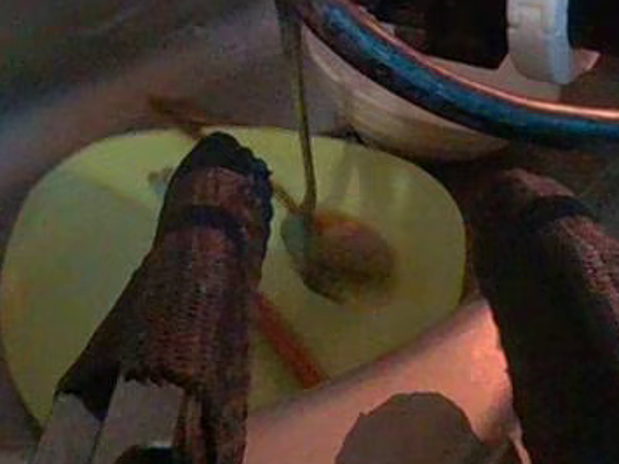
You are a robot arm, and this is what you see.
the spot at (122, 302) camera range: 7cm
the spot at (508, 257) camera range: 9cm
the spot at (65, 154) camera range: 40cm
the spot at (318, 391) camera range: 11cm
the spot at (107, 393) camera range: 6cm
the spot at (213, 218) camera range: 8cm
